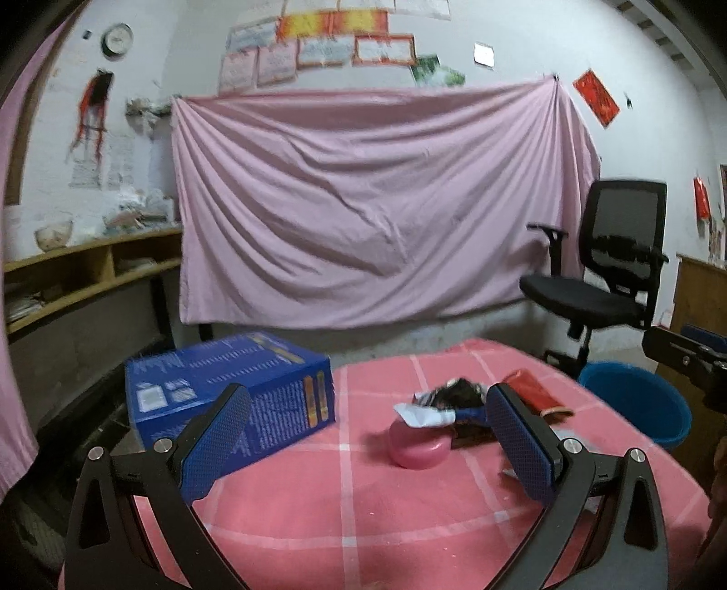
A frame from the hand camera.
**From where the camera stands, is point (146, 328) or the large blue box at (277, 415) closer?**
large blue box at (277, 415)

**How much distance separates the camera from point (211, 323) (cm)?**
122.4

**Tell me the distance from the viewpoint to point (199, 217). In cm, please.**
98.2

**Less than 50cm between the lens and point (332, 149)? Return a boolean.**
false

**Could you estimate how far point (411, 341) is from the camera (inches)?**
49.3

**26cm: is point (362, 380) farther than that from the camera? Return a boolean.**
true

